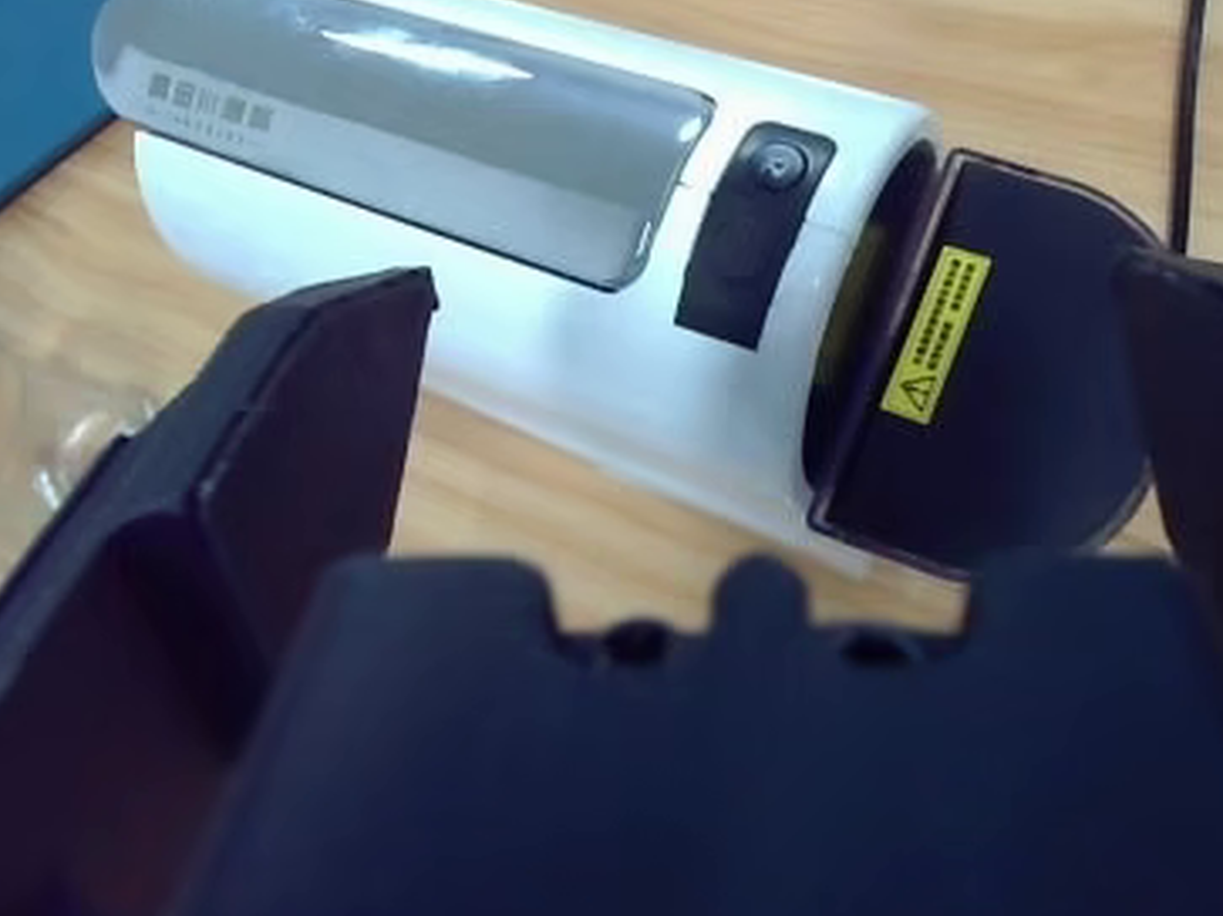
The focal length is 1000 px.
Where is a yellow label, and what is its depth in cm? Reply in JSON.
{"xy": [955, 277], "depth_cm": 25.0}
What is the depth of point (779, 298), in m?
0.202
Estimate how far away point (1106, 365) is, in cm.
23.5
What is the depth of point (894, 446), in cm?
24.0
